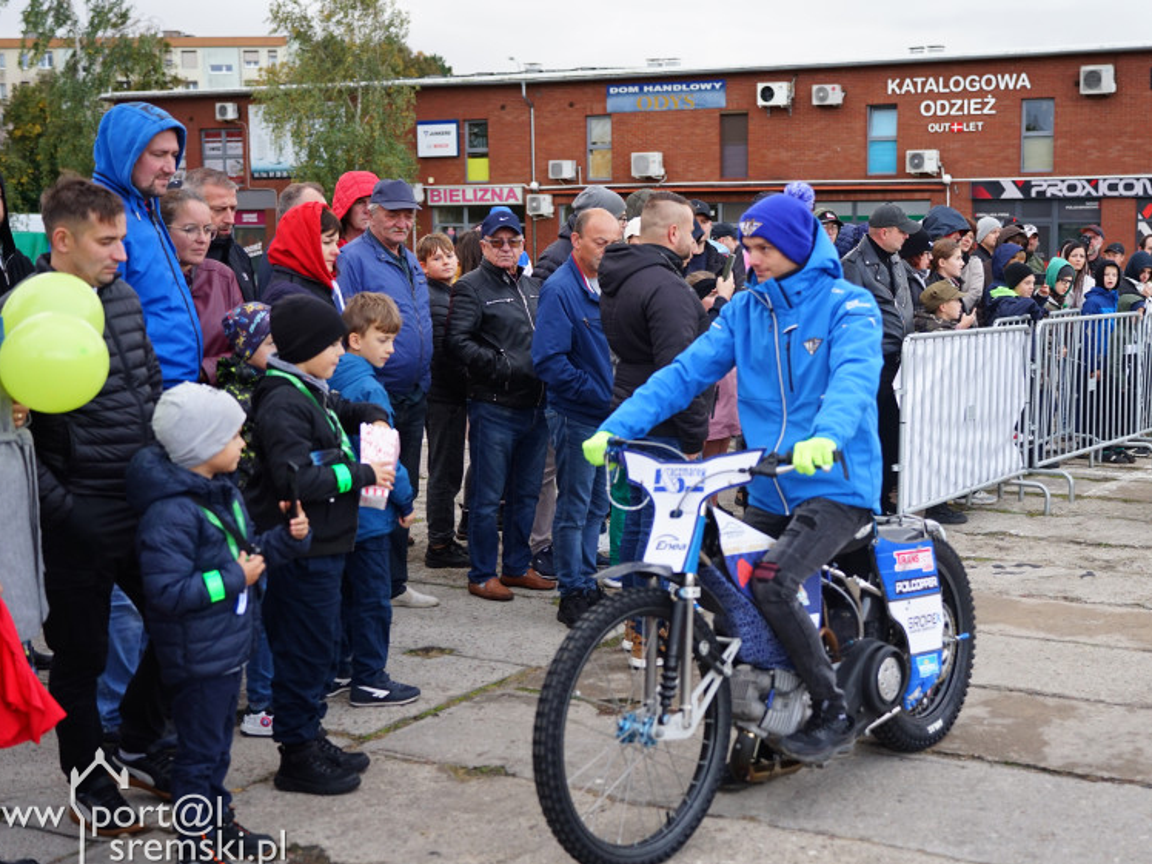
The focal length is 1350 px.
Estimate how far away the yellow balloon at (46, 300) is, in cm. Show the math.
Endpoints: (0, 313), (104, 311)
Physical size ≈ 29.2 cm
Size in pixels = √((104 - 0)² + (313 - 311)²) = 104 px
Distance = focal length × physical size / size in pixels = 1350 × 29.2 / 104 = 379.0 cm
